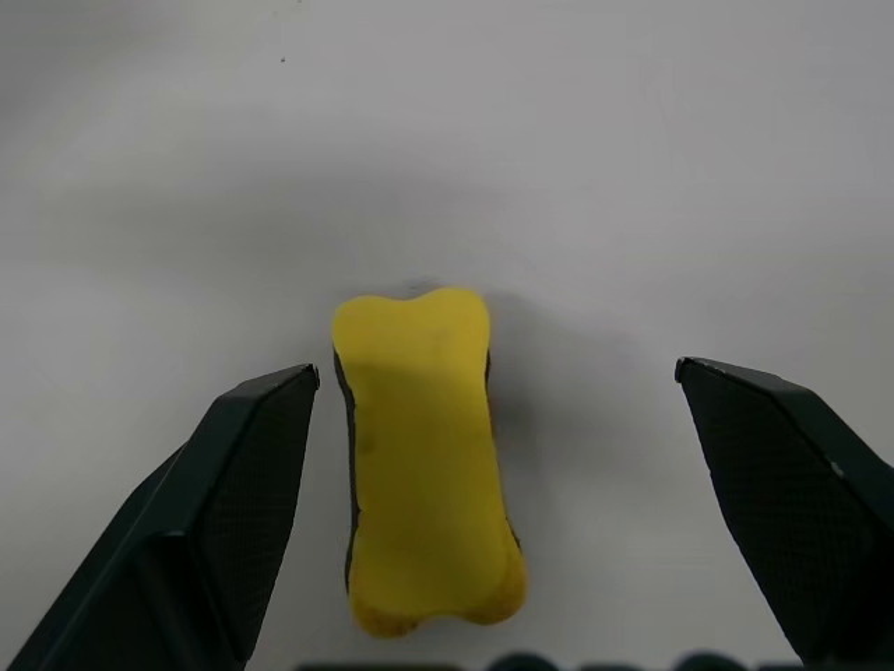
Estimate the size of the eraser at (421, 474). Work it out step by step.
True size ≈ 6.8 cm
Edge pixels: (398, 300), (441, 617)
Size in pixels = √((441 - 398)² + (617 - 300)²) = 320 px
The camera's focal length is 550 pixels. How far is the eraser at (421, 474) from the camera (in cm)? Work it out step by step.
Depth = focal length × true size / size in pixels = 550 × 6.8 / 320 = 11.7 cm
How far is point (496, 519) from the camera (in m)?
0.112
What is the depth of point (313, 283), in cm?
15.2
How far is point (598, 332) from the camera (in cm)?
14.7
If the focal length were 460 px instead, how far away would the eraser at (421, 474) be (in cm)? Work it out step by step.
Depth = focal length × true size / size in pixels = 460 × 6.8 / 320 = 9.8 cm
